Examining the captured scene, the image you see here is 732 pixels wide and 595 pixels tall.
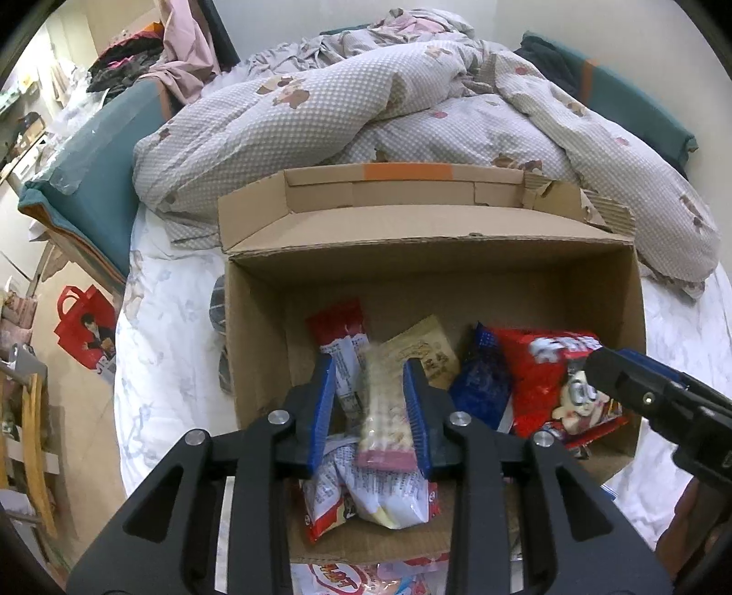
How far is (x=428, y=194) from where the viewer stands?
0.291 m

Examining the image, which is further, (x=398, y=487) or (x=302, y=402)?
(x=398, y=487)

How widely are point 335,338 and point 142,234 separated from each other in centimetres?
39.4

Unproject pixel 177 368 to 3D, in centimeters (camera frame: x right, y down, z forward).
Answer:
(-21.1, 8.3, 25.2)

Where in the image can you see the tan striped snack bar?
[382, 412]

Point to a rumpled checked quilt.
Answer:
(366, 119)

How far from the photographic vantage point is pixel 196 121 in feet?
0.993

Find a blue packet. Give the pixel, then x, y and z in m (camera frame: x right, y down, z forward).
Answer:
[481,385], at (0.083, 0.067, 0.186)

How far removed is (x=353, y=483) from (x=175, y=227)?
394mm

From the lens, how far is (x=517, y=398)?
0.532 feet

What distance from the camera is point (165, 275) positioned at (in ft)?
1.039

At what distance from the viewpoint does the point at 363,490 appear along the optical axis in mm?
137

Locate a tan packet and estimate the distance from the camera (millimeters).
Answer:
[426, 348], 207 millimeters

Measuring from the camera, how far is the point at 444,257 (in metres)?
0.160

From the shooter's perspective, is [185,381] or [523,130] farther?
[523,130]

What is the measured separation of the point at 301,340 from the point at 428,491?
0.480 ft

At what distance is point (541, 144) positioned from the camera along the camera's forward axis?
331 mm

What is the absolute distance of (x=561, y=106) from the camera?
0.322m

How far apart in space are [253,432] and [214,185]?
0.326m

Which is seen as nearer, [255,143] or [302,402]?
[302,402]

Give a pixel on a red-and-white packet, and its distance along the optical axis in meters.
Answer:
(341, 330), 0.207 meters

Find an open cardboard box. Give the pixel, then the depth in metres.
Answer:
[256,348], 0.149 metres

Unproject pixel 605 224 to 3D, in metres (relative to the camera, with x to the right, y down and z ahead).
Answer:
(0.207, -0.060, 0.175)
